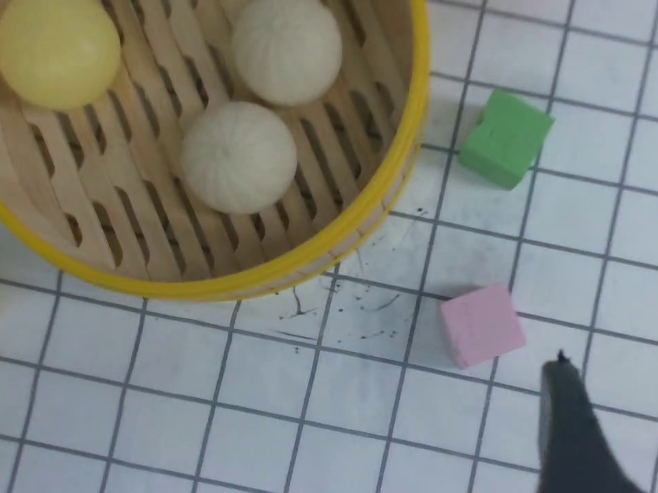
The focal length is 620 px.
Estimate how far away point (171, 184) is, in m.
0.32
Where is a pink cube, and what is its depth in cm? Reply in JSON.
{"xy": [482, 327], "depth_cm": 30.3}
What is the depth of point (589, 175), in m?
0.34
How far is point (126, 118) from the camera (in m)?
0.32
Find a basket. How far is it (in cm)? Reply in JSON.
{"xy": [75, 170], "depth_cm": 31.5}
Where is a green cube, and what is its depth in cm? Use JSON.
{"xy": [507, 137], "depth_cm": 31.2}
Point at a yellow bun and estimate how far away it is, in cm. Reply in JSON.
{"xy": [56, 36], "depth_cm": 28.4}
